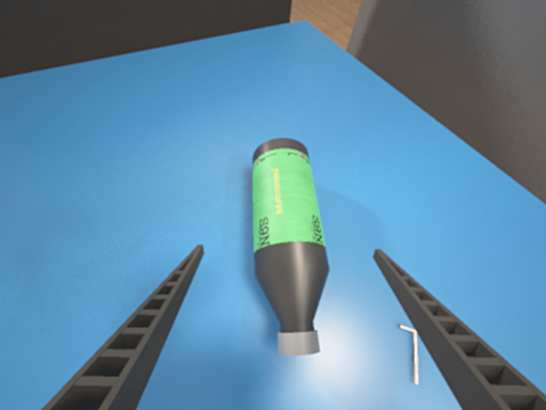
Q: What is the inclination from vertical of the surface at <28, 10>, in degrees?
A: 0
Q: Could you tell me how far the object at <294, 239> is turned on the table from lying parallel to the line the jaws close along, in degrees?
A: 85
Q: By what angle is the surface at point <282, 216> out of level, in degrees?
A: 15
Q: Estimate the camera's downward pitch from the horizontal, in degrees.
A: 61
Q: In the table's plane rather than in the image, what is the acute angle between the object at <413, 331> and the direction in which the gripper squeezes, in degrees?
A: 74
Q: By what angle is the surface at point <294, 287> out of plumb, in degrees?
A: 62
